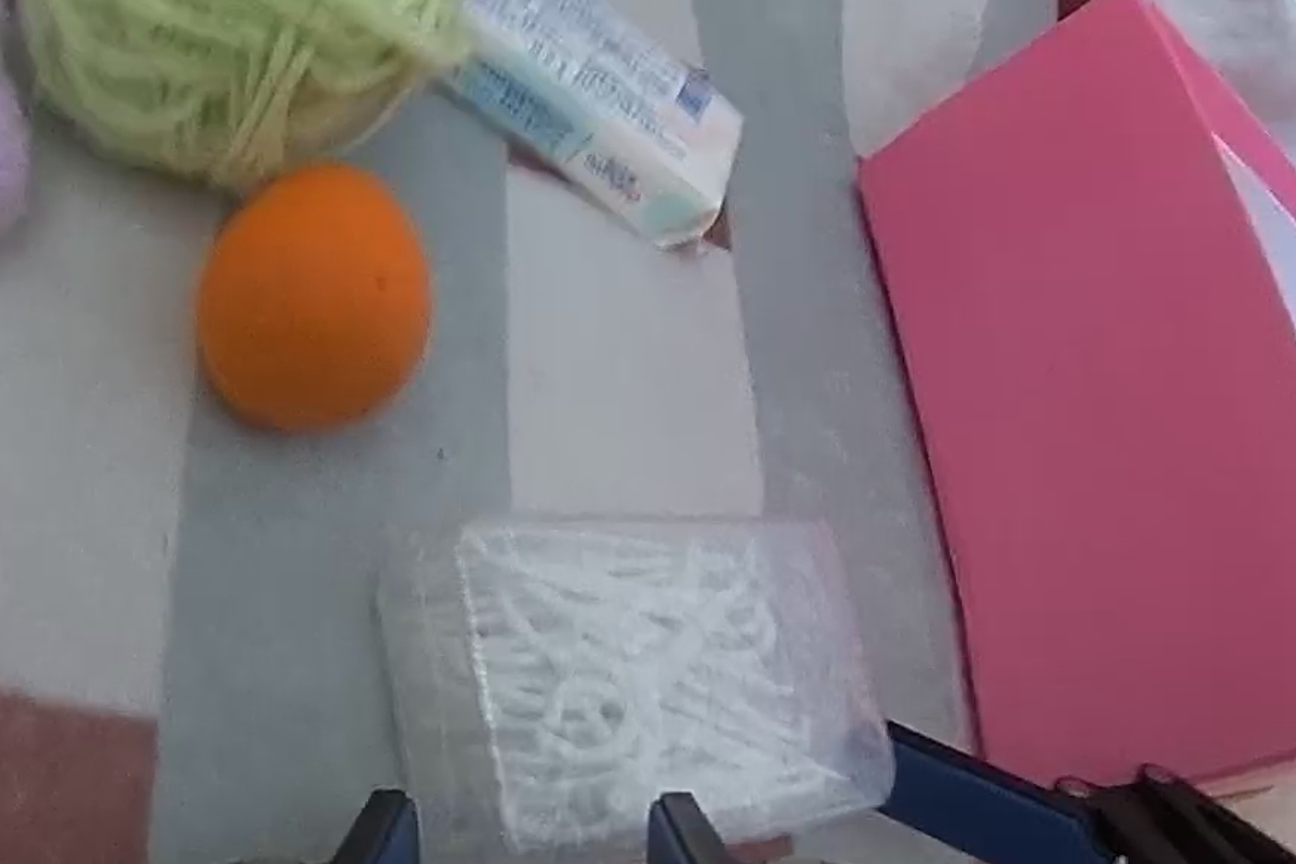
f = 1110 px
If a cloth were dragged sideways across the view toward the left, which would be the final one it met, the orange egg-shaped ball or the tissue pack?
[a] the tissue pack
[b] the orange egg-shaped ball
b
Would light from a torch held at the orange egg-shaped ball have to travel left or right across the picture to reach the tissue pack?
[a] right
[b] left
a
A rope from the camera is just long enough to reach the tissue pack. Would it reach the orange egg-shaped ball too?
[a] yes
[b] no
a
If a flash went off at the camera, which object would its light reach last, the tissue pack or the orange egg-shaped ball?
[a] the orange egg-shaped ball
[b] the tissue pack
b
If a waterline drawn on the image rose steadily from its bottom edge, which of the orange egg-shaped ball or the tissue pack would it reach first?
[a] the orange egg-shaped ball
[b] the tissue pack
a
